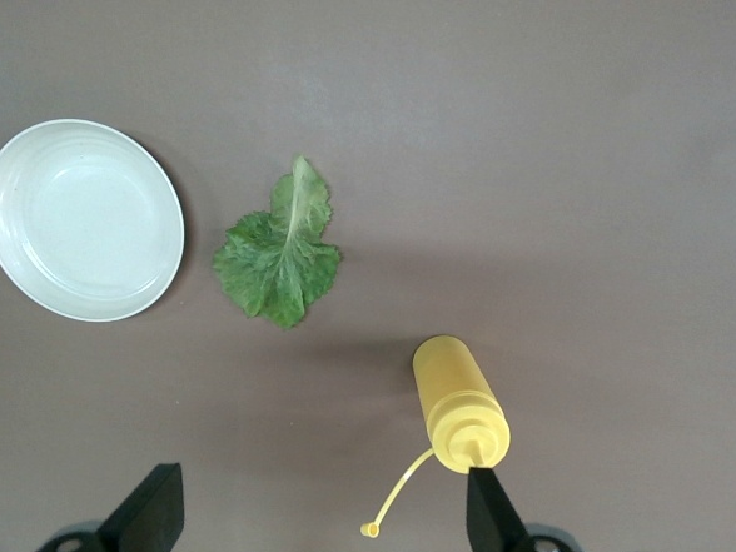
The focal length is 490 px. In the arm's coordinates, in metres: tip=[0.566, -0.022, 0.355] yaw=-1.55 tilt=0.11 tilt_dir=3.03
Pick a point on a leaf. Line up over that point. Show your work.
Leaf: pixel (274, 265)
Spot straight below the gripper: (353, 282)
Error right in the picture ≈ -0.082 m
Error up in the picture ≈ 0.020 m
Picture right, in the arm's axes = (cos(yaw), sin(yaw)) = (cos(-1.55), sin(-1.55)) = (0.021, -1.000)
Picture up, in the arm's axes = (-sin(yaw), cos(yaw)) = (1.000, 0.021)
Move = error right * picture right + error up * picture up = -0.082 * (0.021, -1.000) + 0.020 * (1.000, 0.021) = (0.018, 0.082) m
Goal = tip + move = (0.566, -0.022) + (0.018, 0.082) = (0.584, 0.060) m
Length of the move = sqrt(0.018^2 + 0.082^2) = 0.084 m
Lined up before moving (within 0.02 m)? 0.084 >= 0.02, so no
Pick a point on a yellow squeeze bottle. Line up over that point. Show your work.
Yellow squeeze bottle: pixel (466, 424)
Spot straight below the gripper: (353, 282)
Error right in the picture ≈ 0.088 m
Error up in the picture ≈ -0.079 m
Picture right, in the arm's axes = (cos(yaw), sin(yaw)) = (cos(-1.55), sin(-1.55)) = (0.021, -1.000)
Picture up, in the arm's axes = (-sin(yaw), cos(yaw)) = (1.000, 0.021)
Move = error right * picture right + error up * picture up = 0.088 * (0.021, -1.000) + (-0.079) * (1.000, 0.021) = (-0.077, -0.090) m
Goal = tip + move = (0.566, -0.022) + (-0.077, -0.090) = (0.489, -0.112) m
Length of the move = sqrt((-0.077)^2 + (-0.090)^2) = 0.118 m
Lined up before moving (within 0.02 m)? 0.118 >= 0.02, so no
